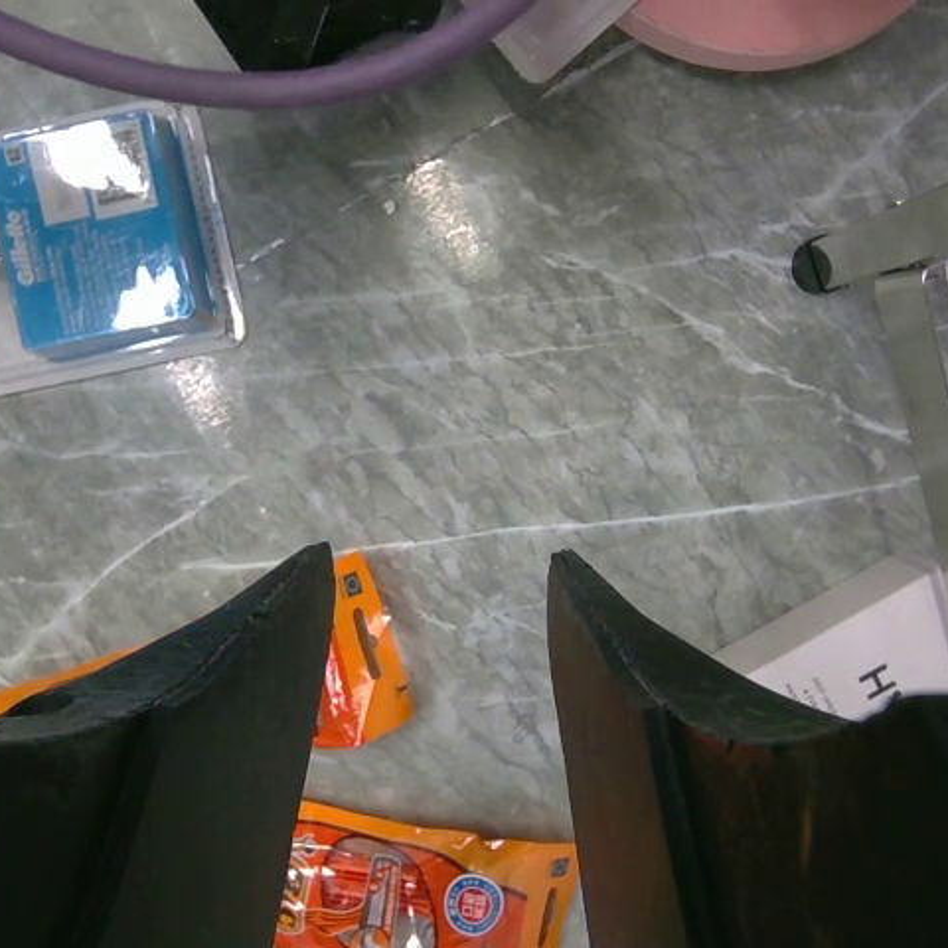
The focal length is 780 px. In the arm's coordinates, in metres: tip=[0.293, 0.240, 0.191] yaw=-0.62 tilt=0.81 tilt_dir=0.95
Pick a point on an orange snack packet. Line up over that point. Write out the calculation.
Orange snack packet: at (372, 879)
Where the gripper would land: (453, 483)
Offset right in the picture ≈ -0.035 m
Offset up in the picture ≈ -0.168 m
Picture right, in the arm's axes = (cos(yaw), sin(yaw)) = (cos(-0.62), sin(-0.62)) = (0.814, -0.581)
Picture up, in the arm's axes = (-sin(yaw), cos(yaw)) = (0.581, 0.814)
Move = offset right × picture right + offset up × picture up = -0.035 × (0.814, -0.581) + (-0.168) × (0.581, 0.814) = (-0.126, -0.116) m
New position = tip + move = (0.293, 0.240) + (-0.126, -0.116) = (0.167, 0.124) m
Length of the move = √((-0.126)² + (-0.116)²) = 0.171 m
Already lined up (within 0.02 m)? 0.171 ≥ 0.02, so no
